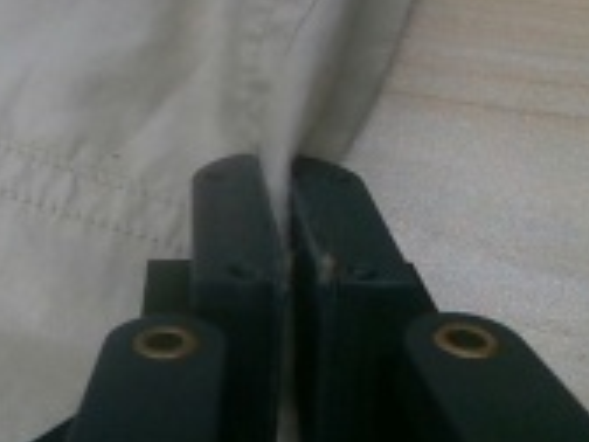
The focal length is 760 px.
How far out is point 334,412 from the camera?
0.252 ft

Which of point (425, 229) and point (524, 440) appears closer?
point (524, 440)

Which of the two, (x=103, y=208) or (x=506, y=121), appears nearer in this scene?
(x=103, y=208)

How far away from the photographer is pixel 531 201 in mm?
120

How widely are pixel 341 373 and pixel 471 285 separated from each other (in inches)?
1.77

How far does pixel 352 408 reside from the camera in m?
0.08

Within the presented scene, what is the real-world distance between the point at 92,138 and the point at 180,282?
0.098ft

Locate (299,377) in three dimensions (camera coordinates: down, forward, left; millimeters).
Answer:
(16, 83, 0)

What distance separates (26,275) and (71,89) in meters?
0.03

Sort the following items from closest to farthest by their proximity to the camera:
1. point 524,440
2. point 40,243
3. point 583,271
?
point 524,440, point 40,243, point 583,271

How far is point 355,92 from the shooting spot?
0.10m

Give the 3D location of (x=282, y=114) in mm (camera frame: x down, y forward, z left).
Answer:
(-14, 99, 2)

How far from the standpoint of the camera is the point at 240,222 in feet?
0.27

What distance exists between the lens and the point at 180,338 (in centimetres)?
7.0

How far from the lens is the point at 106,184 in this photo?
0.10 m

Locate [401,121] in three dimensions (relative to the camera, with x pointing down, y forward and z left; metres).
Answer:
(-0.015, 0.117, -0.016)

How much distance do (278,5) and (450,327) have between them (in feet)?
0.18

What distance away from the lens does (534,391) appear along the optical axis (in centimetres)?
6.6

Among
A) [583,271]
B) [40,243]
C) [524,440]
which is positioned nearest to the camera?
[524,440]

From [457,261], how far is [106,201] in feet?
0.17

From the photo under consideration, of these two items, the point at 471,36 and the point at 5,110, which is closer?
the point at 5,110

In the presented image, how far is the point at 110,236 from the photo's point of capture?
9.5 centimetres

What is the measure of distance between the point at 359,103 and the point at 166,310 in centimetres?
4.3
